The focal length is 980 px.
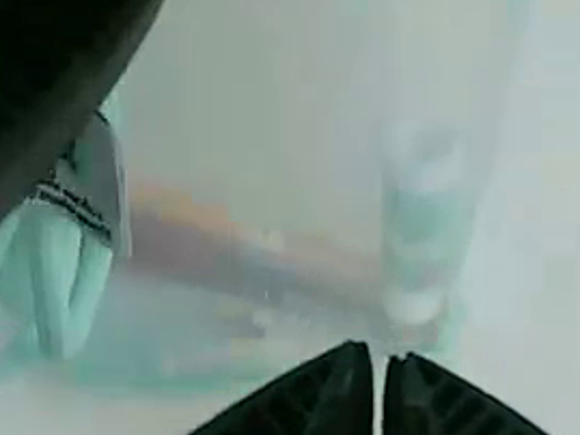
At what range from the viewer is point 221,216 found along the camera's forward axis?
0.35 m

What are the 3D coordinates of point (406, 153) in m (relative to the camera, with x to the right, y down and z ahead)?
(0.042, -0.023, 0.347)

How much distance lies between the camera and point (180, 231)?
346 mm

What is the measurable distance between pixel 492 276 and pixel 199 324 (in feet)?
0.34

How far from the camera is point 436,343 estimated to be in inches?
13.13

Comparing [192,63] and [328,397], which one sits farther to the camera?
[192,63]

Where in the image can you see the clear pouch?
[330, 125]

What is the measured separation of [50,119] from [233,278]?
208mm

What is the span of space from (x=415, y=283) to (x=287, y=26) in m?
0.11

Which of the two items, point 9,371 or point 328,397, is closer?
point 328,397

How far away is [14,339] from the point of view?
1.094 ft

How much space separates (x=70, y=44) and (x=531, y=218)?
0.24 m

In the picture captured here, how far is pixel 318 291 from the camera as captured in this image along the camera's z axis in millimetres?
338

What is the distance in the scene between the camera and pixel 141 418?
332 mm

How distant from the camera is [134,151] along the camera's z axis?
0.35 meters

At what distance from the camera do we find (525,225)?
0.35 m

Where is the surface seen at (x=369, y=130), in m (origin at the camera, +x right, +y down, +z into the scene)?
(0.029, -0.032, 0.351)
